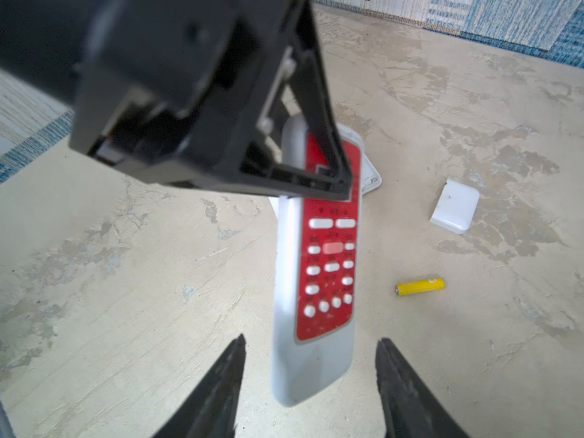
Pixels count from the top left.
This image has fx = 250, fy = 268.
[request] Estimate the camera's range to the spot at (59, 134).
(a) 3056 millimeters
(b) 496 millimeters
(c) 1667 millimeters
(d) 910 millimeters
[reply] (b)
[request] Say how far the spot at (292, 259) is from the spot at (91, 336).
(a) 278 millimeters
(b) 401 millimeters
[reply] (a)
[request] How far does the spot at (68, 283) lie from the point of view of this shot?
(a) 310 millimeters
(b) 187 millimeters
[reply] (a)
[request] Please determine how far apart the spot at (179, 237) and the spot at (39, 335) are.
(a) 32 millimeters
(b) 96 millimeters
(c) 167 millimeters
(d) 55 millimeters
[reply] (c)
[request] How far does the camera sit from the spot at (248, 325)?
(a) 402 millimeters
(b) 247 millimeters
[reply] (b)
